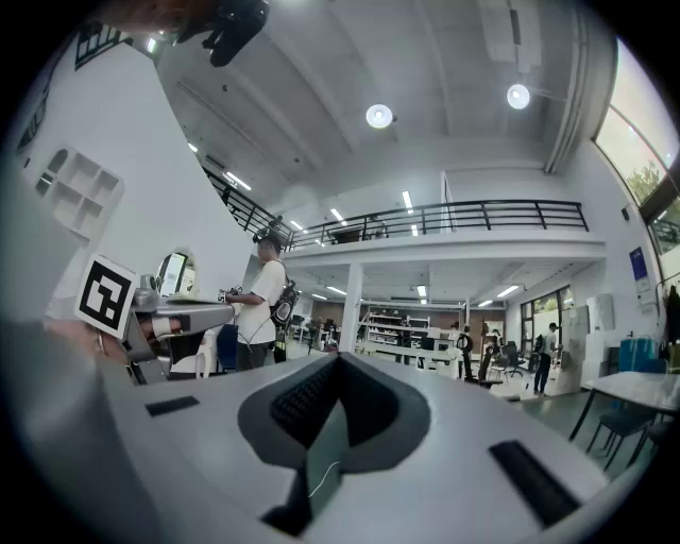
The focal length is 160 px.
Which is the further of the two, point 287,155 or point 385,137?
point 287,155

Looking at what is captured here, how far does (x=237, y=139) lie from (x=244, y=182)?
206.5cm

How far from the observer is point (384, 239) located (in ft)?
10.53

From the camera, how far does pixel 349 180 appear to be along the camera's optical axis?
476.2 centimetres

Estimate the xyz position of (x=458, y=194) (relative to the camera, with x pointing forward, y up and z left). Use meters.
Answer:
(3.123, 1.844, -2.737)

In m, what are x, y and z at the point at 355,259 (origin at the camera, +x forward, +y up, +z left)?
(3.505, 0.281, -0.272)

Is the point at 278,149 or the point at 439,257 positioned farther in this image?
the point at 278,149

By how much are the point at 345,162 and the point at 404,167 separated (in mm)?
2211

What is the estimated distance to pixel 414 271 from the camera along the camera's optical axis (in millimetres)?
4098

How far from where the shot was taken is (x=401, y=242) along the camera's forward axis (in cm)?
300.9

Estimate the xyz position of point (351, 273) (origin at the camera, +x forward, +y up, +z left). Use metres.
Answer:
(3.461, -0.022, -0.176)

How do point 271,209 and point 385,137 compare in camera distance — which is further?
point 271,209

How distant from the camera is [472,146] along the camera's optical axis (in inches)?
116.18

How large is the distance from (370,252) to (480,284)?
3542 mm

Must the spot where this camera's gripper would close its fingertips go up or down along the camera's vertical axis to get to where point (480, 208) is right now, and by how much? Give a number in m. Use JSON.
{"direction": "up", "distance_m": 1.388}

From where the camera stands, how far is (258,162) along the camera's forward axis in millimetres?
5117

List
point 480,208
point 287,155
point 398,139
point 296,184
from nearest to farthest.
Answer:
point 480,208
point 398,139
point 287,155
point 296,184

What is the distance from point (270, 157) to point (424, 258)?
20.409ft

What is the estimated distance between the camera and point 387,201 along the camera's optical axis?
241.87 inches

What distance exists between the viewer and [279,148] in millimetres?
4626

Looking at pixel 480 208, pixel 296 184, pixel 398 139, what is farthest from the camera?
pixel 296 184

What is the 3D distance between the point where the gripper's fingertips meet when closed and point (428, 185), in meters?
6.65

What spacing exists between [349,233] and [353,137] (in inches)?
128.83

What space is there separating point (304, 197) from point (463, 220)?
17.172ft

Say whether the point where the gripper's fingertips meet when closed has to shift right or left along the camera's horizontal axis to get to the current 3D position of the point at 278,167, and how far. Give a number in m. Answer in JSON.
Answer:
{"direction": "left", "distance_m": 2.477}

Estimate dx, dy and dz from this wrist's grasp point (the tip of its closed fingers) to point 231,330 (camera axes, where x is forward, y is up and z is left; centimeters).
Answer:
(178.4, -75.3, 153.7)

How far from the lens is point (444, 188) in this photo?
4.24 meters
